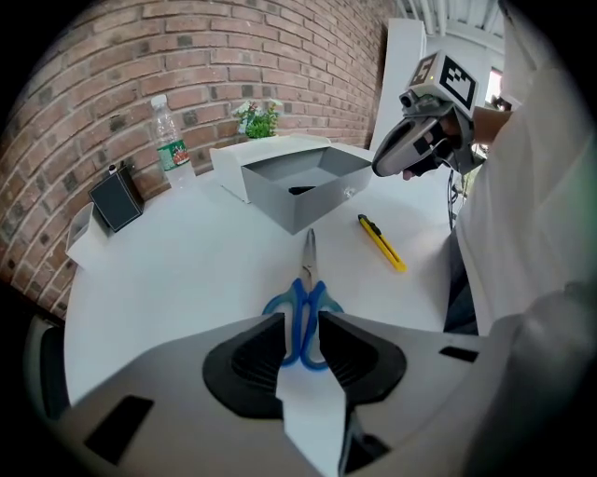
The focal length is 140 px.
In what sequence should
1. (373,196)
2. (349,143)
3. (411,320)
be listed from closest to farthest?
1. (411,320)
2. (373,196)
3. (349,143)

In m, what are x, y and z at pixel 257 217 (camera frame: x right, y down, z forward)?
(-0.065, -0.033, 0.209)

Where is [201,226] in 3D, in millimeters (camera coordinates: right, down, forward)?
(-153, -19, 193)

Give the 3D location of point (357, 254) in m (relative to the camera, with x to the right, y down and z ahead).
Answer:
(0.070, 0.019, 0.166)

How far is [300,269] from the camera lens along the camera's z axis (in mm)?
150

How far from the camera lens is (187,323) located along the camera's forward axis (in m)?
0.10

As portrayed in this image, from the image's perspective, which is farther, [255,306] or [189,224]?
[189,224]

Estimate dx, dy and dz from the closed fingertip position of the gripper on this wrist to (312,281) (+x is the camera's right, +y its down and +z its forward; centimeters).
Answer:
(0.4, -1.1, 2.7)

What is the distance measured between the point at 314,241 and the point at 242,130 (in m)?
0.33

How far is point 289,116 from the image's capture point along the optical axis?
467 millimetres

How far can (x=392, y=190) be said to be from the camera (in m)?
0.30

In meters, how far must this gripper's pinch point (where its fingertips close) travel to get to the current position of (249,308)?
0.06

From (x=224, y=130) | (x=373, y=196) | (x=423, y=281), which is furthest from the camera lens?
(x=224, y=130)

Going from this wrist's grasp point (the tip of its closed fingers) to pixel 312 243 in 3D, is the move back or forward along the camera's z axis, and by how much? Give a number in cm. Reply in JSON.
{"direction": "forward", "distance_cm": 6.5}

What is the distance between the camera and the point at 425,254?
0.17 metres

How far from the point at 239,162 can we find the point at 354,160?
240mm

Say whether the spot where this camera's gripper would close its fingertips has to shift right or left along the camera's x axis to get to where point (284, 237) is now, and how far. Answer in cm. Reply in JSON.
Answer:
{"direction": "left", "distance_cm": 2.9}

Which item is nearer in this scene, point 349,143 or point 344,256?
point 344,256

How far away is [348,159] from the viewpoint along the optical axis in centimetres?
28.7

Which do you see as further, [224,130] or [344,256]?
[224,130]

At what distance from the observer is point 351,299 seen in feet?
0.42

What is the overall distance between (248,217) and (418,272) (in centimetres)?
25.1

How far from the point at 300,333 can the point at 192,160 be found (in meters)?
0.49

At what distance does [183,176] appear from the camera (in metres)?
0.25

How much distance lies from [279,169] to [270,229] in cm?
14.3

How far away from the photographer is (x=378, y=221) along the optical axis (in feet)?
0.70

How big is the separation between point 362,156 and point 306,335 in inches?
25.46
